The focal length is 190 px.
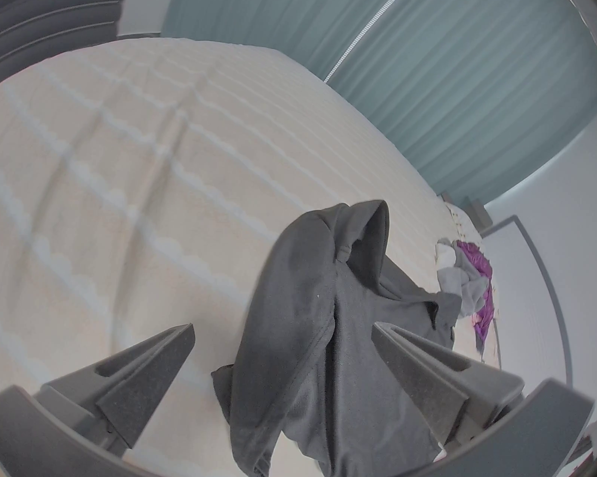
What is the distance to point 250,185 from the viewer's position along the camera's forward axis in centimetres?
22.7

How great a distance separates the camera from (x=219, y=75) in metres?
0.322

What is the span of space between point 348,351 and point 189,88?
0.456m

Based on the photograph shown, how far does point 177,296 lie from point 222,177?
0.139m

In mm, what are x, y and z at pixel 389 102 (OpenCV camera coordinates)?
(654, -944, 1109)

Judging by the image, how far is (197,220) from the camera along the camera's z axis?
6.63 inches

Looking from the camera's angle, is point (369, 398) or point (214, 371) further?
point (369, 398)

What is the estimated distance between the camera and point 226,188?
0.204 meters

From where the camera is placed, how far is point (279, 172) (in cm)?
27.0

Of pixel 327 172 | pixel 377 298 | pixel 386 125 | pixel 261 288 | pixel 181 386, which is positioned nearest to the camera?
pixel 181 386

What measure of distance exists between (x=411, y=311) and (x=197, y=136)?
436 mm

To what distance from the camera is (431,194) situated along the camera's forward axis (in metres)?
1.012

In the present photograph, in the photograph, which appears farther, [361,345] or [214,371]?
[361,345]

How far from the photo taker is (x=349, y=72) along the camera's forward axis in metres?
1.038

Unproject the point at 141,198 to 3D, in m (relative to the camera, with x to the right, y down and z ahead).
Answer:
(-0.142, -0.036, 0.141)

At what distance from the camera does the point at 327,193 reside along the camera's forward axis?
317 millimetres

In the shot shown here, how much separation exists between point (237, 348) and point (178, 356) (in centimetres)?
7.7

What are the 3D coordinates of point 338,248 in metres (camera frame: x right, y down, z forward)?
(0.041, 0.010, 0.195)

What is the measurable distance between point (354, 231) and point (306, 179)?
146mm

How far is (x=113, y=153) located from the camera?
0.136m

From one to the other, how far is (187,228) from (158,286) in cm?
5.8

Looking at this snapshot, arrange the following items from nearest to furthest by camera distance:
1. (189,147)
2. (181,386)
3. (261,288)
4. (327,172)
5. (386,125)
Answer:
(181,386) < (261,288) < (189,147) < (327,172) < (386,125)

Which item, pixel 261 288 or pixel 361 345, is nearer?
pixel 261 288
